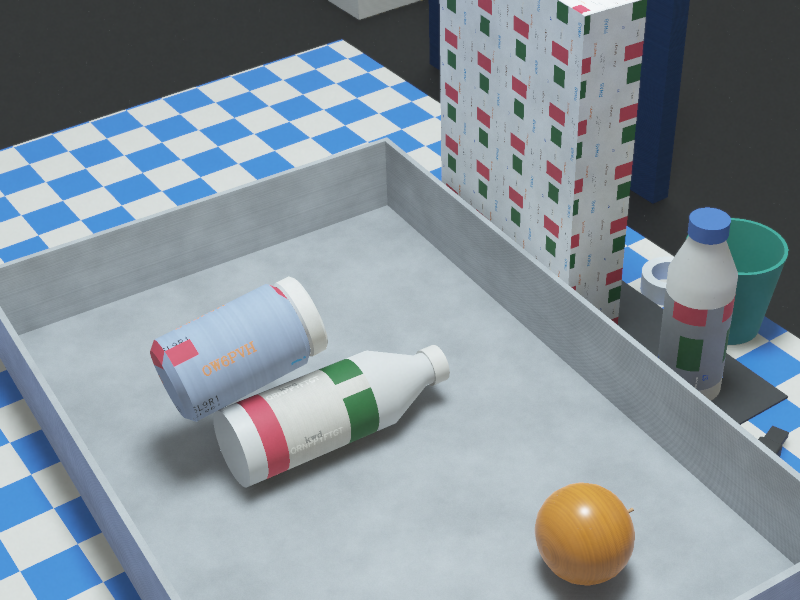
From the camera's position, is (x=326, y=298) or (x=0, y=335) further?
(x=326, y=298)

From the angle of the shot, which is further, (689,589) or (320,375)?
(320,375)

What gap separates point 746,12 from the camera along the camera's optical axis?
3.110m

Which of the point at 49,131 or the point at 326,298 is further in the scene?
the point at 49,131

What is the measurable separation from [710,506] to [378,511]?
242 mm

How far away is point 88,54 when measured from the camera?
119.18 inches

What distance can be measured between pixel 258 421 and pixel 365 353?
0.107m

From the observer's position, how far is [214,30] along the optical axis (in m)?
3.110

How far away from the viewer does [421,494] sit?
0.983 m

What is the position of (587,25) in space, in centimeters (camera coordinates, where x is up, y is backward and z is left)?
(19.2, -93.1, -13.1)

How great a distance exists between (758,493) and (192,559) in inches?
15.75

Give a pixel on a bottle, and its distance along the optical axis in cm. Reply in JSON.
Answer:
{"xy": [700, 303], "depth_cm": 99.5}

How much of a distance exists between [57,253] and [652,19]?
1.432m

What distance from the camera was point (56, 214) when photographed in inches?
51.43

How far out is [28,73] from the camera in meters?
2.960

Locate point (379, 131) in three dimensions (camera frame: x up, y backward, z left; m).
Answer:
(0.180, -1.420, 0.022)

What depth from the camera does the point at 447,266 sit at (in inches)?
47.77

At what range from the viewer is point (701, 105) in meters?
2.762
